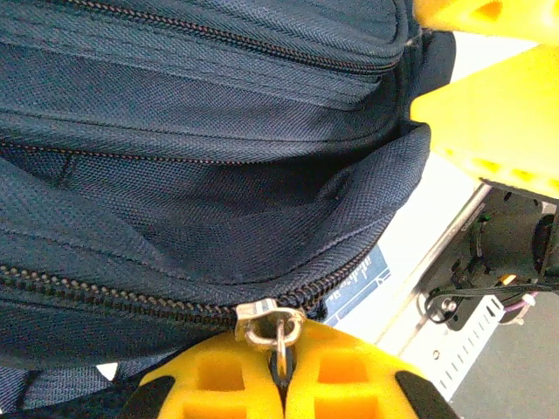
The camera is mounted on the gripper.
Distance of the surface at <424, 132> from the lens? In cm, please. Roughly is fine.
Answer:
approx. 11 cm
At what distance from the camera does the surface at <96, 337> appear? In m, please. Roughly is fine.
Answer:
approx. 0.08 m
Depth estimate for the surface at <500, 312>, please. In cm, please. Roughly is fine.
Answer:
approx. 38 cm
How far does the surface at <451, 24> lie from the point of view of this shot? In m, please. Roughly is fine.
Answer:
approx. 0.07 m
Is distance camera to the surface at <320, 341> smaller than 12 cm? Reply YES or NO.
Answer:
YES
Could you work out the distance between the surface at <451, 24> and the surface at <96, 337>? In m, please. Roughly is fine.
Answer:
approx. 0.10 m
